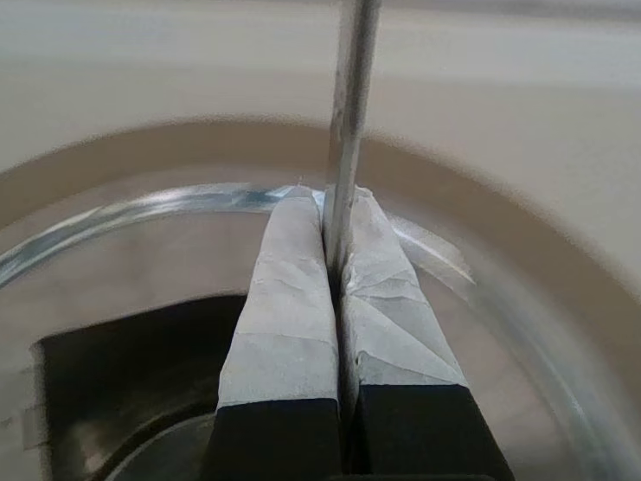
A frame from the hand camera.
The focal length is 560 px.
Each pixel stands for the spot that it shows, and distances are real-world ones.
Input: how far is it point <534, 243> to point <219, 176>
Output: roughly 121 millimeters
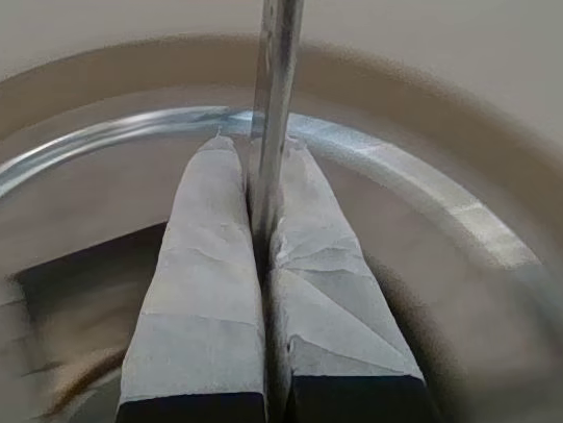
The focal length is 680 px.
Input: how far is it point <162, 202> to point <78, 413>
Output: roughly 78 millimeters
